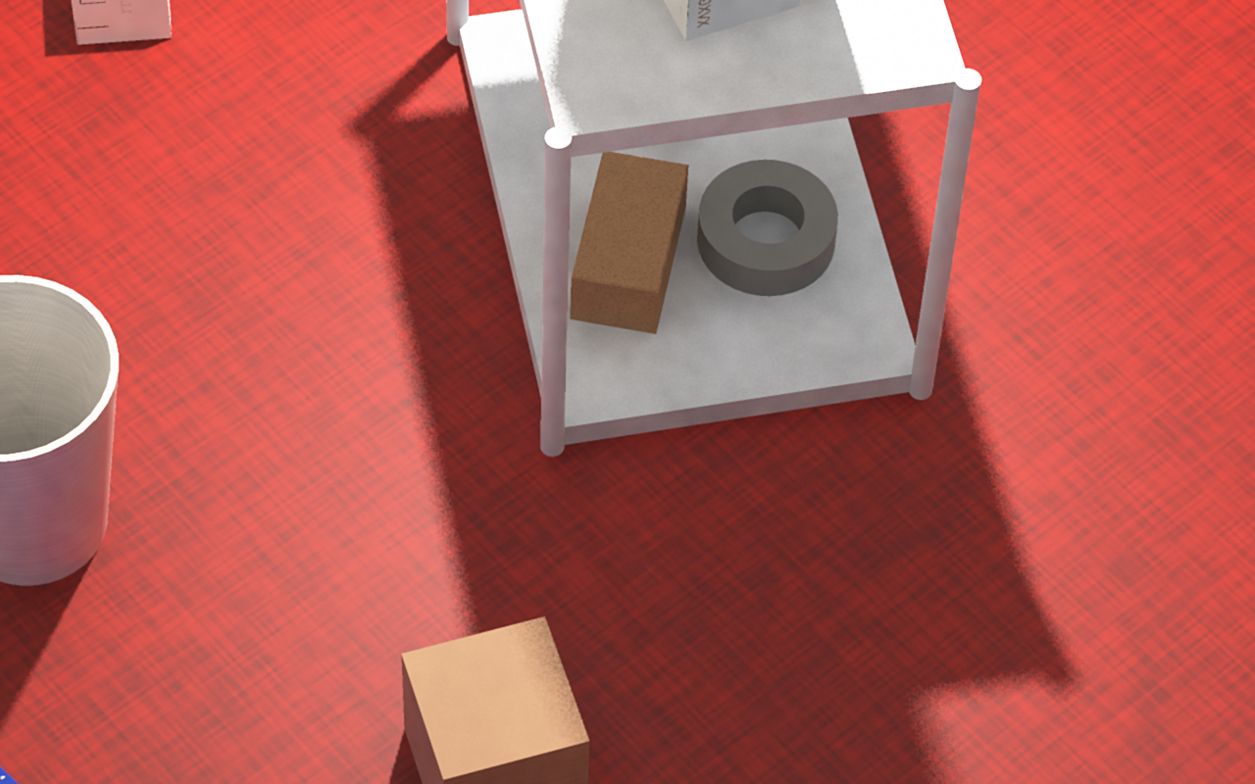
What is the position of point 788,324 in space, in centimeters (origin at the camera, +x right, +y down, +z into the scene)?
(7.1, -2.9, 175.0)

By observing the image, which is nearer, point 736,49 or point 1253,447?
point 736,49

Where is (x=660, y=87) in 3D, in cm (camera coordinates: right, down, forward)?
(1.3, -11.9, 156.4)

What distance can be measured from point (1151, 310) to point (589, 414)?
25.9 centimetres

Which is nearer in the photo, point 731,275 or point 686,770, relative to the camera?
point 686,770

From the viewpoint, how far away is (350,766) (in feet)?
5.360

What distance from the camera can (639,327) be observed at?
1742 mm

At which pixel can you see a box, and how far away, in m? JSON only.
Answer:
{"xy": [628, 242], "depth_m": 1.733}

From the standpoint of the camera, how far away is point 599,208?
1.743 metres

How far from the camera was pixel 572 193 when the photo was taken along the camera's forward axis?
178.8 centimetres

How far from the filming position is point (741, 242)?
5.744 feet

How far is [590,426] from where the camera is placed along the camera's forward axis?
1719 mm

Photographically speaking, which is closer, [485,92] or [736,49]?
[736,49]

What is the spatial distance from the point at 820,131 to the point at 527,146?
0.133 m

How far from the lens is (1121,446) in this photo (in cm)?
173.4

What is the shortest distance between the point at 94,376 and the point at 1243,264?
519mm

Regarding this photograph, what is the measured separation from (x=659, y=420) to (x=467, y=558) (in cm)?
10.6

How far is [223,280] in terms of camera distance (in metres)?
1.772
